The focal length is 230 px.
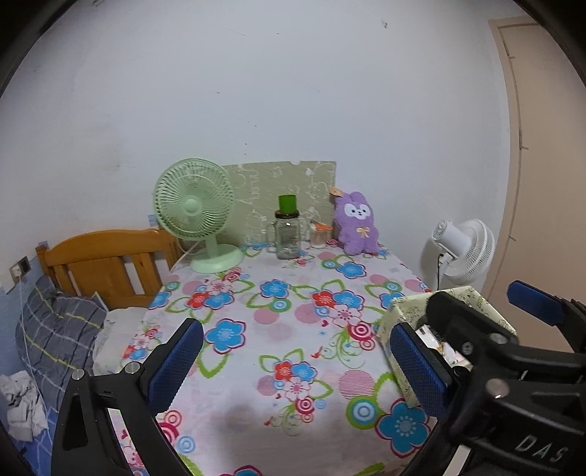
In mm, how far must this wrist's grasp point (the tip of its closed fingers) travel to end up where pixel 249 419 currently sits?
236

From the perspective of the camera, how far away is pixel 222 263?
645mm

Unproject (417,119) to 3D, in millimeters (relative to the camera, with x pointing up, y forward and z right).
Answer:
(540, 672, 481)

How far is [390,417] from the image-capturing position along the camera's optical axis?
23.7 cm

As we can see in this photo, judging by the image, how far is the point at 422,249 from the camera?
0.924 metres

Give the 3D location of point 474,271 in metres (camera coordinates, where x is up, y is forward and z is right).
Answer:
(-0.058, 0.649, 0.673)

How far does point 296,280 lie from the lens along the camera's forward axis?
1.907ft

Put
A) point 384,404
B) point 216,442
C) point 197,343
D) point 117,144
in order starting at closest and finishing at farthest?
point 197,343, point 216,442, point 384,404, point 117,144

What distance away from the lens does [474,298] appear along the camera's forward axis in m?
0.324

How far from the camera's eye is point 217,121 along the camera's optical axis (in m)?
0.606

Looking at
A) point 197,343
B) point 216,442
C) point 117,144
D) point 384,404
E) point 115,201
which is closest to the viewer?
point 197,343

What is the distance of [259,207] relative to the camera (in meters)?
0.755

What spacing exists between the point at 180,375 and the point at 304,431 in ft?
0.803

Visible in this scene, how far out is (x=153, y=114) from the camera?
54.5 cm

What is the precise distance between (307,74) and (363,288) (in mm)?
702

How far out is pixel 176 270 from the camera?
0.640 metres

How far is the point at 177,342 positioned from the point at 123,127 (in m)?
0.879

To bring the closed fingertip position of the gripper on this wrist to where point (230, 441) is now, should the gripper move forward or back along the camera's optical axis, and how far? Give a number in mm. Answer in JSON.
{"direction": "forward", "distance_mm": 84}

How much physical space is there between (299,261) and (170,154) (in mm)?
566

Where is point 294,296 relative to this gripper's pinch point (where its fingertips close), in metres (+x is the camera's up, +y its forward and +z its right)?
(-0.058, 0.388, -0.002)

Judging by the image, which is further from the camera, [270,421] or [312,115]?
[312,115]

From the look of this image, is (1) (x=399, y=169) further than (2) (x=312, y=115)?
Yes

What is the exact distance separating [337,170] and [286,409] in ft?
2.337

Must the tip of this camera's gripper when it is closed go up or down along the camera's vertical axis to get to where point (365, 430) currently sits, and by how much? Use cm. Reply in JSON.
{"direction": "down", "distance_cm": 20.0}

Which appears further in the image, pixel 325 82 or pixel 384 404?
pixel 325 82

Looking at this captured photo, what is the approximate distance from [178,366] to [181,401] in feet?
0.929

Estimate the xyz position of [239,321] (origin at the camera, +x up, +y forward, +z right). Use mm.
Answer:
(-135, 443, -115)
